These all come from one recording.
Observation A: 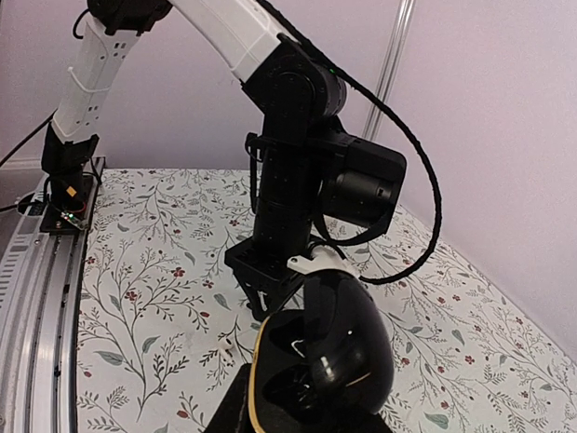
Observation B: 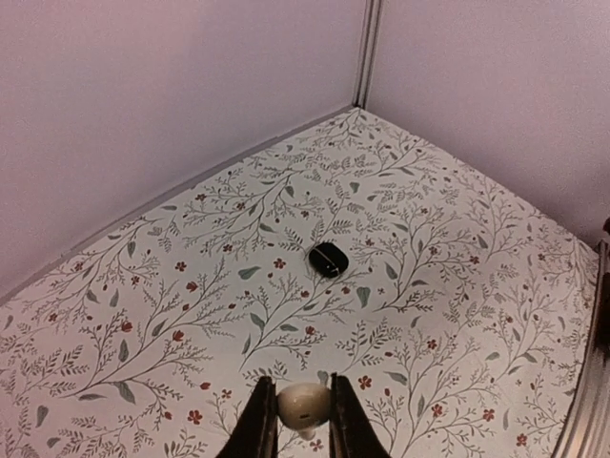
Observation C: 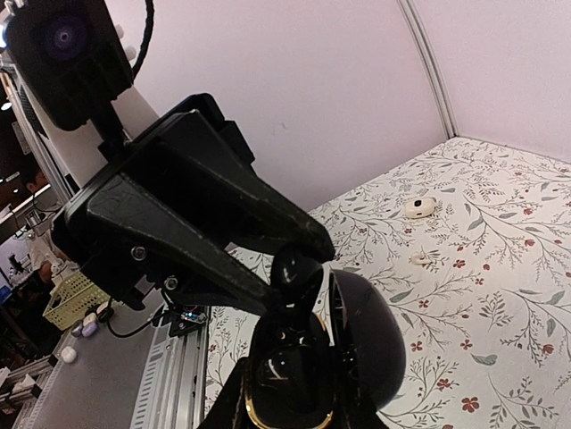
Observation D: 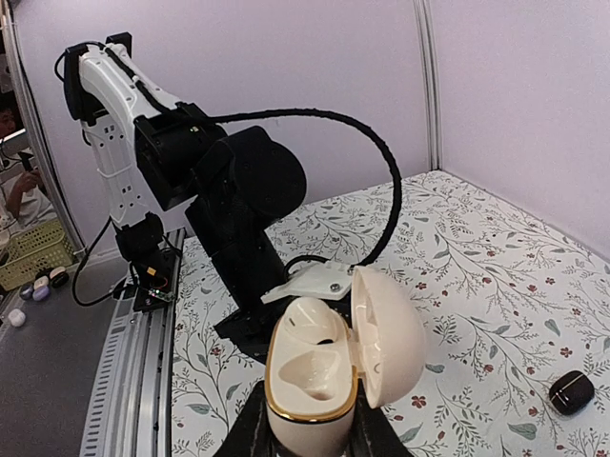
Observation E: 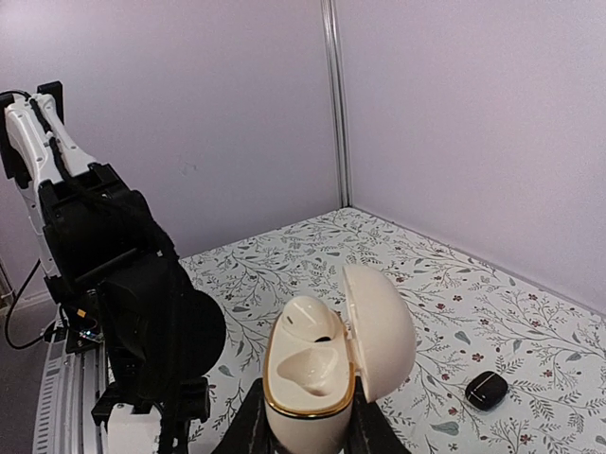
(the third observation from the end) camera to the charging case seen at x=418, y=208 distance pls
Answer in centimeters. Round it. Estimated at 48 centimetres.
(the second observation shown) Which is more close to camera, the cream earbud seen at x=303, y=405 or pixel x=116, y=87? The closer one is the cream earbud seen at x=303, y=405.
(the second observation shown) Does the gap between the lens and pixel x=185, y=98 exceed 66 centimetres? no
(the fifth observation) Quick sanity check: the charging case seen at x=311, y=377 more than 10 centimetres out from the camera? no
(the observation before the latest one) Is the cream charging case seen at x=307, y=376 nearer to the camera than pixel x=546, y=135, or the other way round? the cream charging case seen at x=307, y=376
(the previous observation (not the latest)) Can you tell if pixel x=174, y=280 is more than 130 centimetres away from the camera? no
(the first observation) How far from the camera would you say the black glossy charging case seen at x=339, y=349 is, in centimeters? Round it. I'd say 7 centimetres.
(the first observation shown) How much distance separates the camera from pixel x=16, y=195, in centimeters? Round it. Approximately 44 centimetres.
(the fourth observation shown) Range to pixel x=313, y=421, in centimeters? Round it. Roughly 6 centimetres.
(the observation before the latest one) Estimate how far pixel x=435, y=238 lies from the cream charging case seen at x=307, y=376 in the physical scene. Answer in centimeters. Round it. It's about 55 centimetres.
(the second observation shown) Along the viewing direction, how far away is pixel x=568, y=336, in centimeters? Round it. Its depth is about 38 centimetres.
